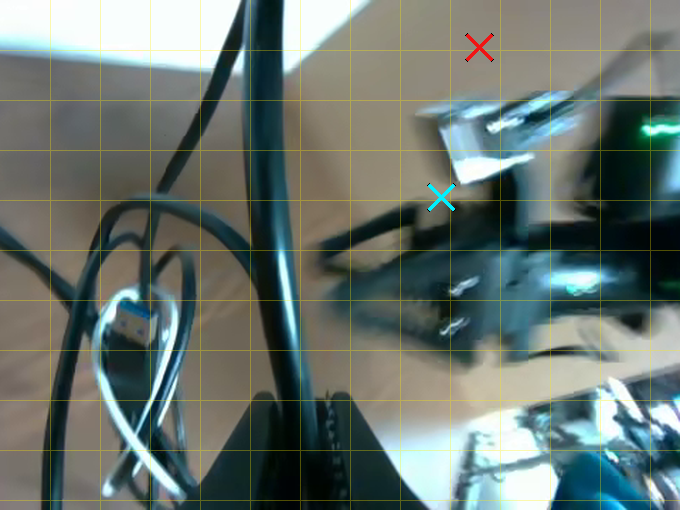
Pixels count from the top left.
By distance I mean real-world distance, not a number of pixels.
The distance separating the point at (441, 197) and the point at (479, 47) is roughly 26.5 centimeters.
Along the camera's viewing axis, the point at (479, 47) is 79.7 centimeters out.
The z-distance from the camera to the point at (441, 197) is 89.4 centimeters.
